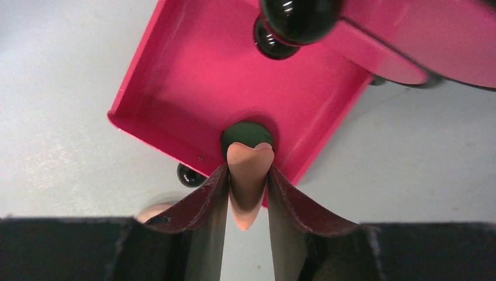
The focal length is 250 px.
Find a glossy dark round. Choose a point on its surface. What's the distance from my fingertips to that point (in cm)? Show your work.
Where the fingertips would meet: pixel (247, 169), depth ≈ 14.9 cm
Glossy dark round: pixel (272, 49), depth ≈ 14.2 cm
Ahead = object depth - fingertip depth = 14.2 - 14.9 = -0.7 cm
Right of the fingertips ≈ 1.4 cm
Down from the fingertips ≈ -6.8 cm
Total distance = sqrt(ahead^2 + right^2 + down^2) = sqrt((-0.7)^2 + 1.4^2 + (-6.8)^2) = 7.0 cm
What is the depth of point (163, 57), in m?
0.226
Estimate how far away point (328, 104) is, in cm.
23.5
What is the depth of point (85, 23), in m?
0.228
